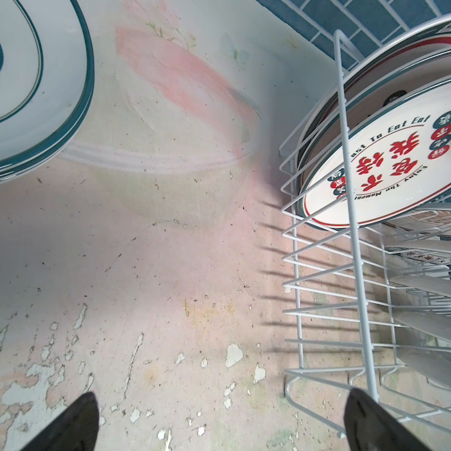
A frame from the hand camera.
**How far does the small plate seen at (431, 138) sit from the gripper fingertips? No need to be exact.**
11 inches

